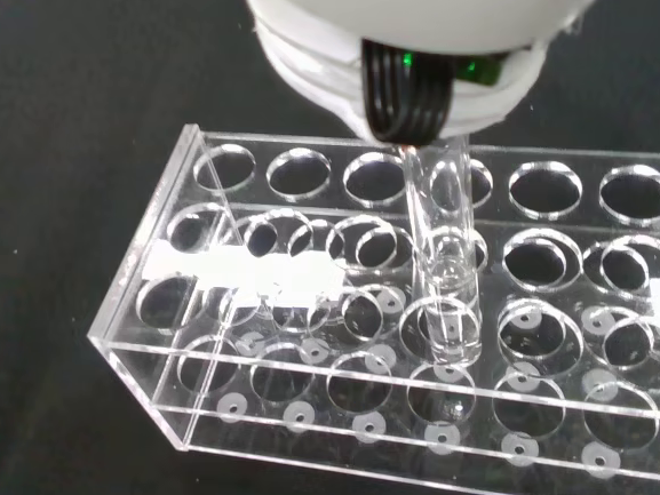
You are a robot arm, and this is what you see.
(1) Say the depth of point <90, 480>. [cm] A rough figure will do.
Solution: That's 24 centimeters.
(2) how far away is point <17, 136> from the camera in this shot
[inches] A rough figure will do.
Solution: Point <17, 136> sits about 13 inches away.
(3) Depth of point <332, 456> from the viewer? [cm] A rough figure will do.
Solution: I'd say 23 centimeters.
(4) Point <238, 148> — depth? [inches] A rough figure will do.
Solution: The camera is 9 inches from point <238, 148>.
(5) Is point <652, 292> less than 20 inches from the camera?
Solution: Yes.
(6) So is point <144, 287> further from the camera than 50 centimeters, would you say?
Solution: No.
